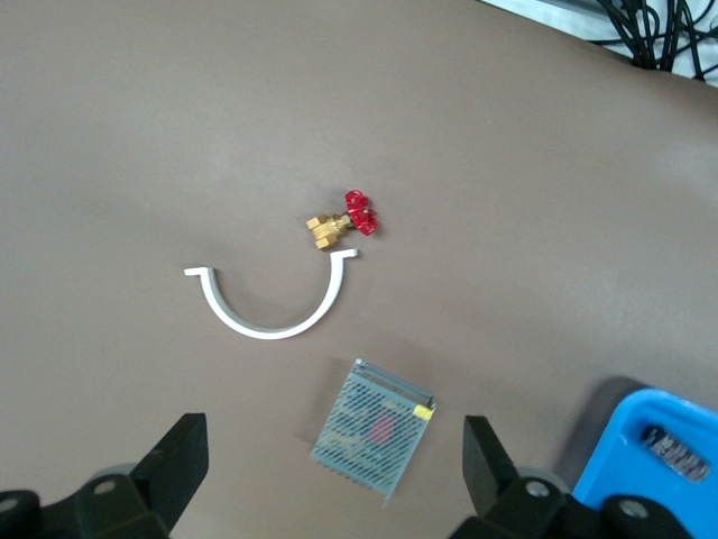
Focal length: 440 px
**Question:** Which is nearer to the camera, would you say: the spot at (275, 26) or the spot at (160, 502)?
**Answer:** spot at (160, 502)

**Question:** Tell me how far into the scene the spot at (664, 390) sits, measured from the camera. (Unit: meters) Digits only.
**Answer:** 0.478

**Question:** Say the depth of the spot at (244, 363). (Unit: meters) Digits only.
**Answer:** 0.524

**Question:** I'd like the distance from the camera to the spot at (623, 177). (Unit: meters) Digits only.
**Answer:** 0.468

